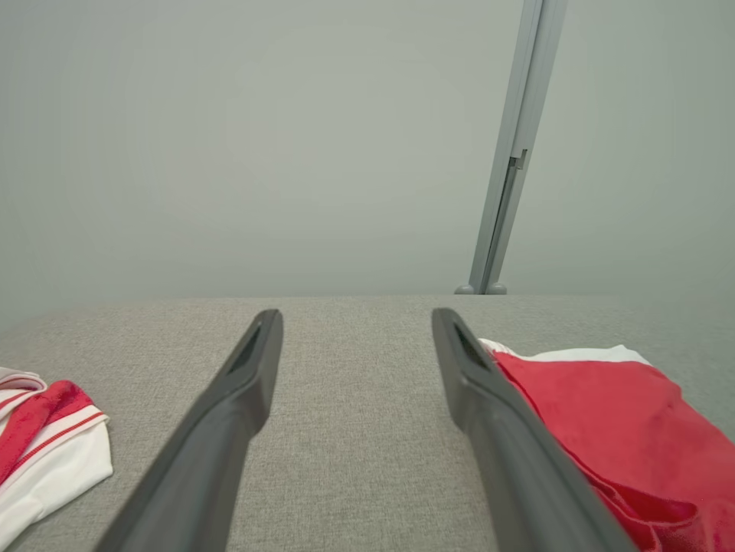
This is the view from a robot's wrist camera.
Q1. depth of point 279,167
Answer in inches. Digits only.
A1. 24.8

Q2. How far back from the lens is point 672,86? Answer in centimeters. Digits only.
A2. 63.4

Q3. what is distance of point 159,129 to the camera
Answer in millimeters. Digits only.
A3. 585

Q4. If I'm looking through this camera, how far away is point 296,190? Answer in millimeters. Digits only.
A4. 649

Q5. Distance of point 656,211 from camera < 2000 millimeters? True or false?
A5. True

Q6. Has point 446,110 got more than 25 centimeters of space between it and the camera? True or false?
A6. True

